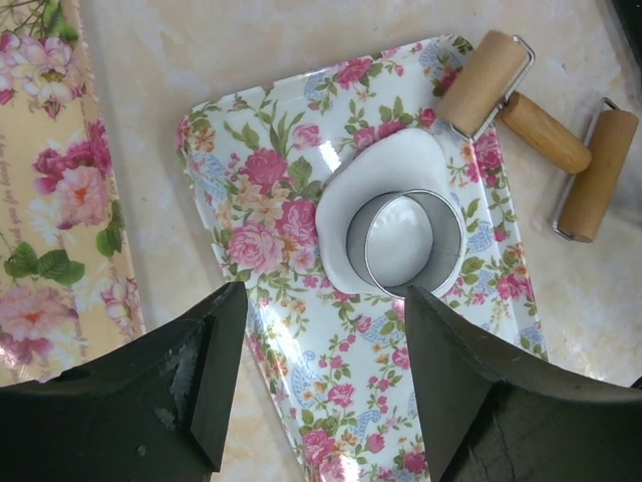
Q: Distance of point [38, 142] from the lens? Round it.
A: 23 cm.
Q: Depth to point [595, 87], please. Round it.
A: 36 cm.
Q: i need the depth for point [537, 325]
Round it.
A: 35 cm.
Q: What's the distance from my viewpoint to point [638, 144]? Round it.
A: 38 cm.
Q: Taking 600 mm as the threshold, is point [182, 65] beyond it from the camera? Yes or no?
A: No.
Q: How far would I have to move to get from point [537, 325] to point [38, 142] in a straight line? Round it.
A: 37 cm.
